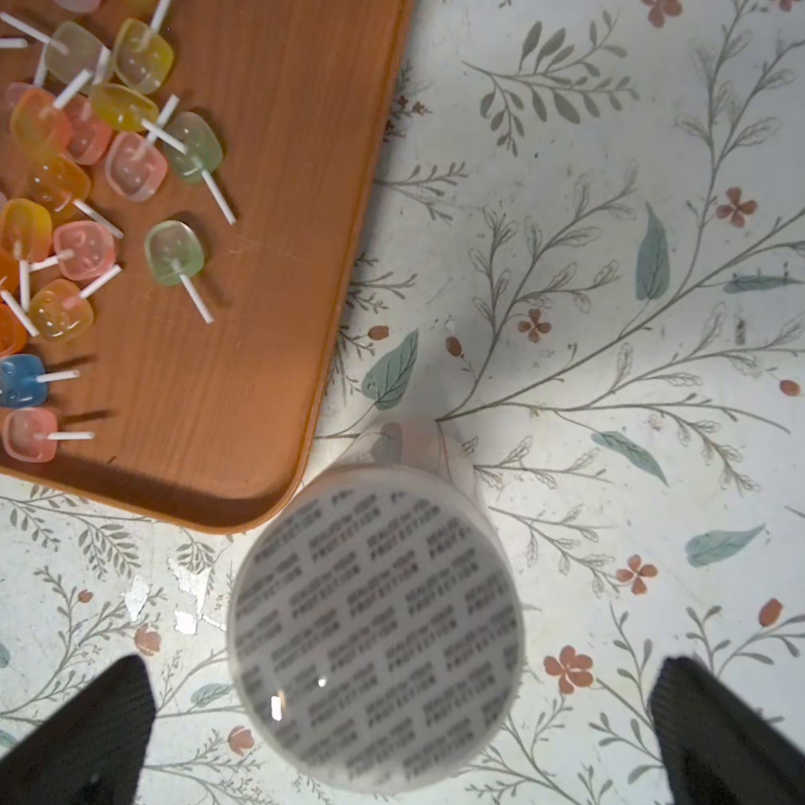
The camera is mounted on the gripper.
[request] What depth does the camera see the lid near (375, 606) at (metres)?
[reply] 0.092
[request] Tell me if the lid near (375, 606) would slide into a 0.03 metres opening without touching the sides.
[reply] no
